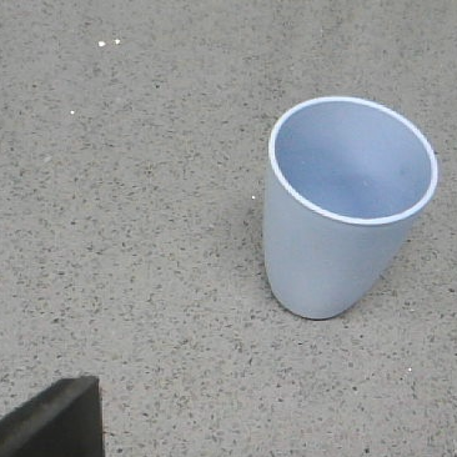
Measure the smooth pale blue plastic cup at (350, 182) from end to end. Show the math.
Real size ≈ 11.3 cm
Endpoints: (340, 312), (358, 99)
Size in pixels = √((358 - 340)² + (312 - 99)²) = 214 px
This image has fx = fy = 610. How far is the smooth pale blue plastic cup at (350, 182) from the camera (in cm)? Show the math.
Distance from the camera = focal length × real size / size in pixels = 610 × 11.3 / 214 = 32.2 cm
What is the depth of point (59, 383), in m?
0.101
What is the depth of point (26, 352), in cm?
30.9
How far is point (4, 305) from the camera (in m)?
0.322
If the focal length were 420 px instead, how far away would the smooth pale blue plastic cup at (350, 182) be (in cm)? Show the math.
Distance from the camera = focal length × real size / size in pixels = 420 × 11.3 / 214 = 22.2 cm
